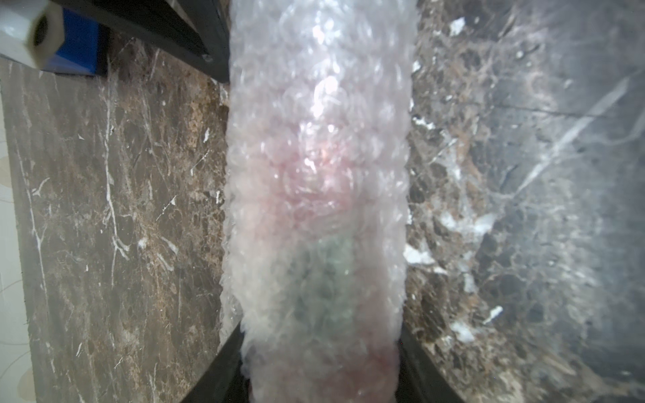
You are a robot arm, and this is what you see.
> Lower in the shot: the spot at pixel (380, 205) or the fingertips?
the fingertips
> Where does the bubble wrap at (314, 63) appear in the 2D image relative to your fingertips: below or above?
above
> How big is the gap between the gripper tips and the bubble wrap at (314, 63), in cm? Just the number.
9.1
